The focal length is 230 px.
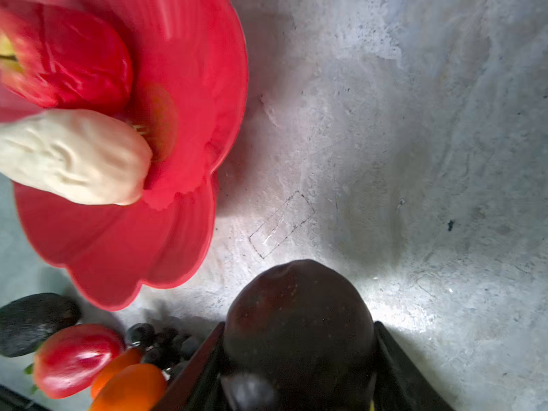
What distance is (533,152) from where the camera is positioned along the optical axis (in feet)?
0.314

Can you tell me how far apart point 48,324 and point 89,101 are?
0.233 meters

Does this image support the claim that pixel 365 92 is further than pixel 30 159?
No

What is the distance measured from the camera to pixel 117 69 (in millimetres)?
185

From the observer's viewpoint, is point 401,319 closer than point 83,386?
Yes

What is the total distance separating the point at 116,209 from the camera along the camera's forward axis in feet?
0.735

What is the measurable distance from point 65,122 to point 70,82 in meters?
0.027

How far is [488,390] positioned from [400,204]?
10.6cm

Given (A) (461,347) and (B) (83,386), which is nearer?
(A) (461,347)

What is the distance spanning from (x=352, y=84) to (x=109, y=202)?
7.29 inches

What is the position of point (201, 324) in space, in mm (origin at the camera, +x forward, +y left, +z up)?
(210, 62, -97)

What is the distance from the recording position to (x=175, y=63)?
0.188 metres

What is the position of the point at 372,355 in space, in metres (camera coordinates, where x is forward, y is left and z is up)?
(0.071, -0.032, -0.045)

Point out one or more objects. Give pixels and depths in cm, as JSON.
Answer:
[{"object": "dark brown fruit", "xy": [299, 306], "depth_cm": 7.6}]

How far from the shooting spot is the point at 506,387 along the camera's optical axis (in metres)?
0.111

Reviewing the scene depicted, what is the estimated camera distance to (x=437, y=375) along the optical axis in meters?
0.126

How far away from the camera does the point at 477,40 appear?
0.332ft

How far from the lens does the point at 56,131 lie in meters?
0.158
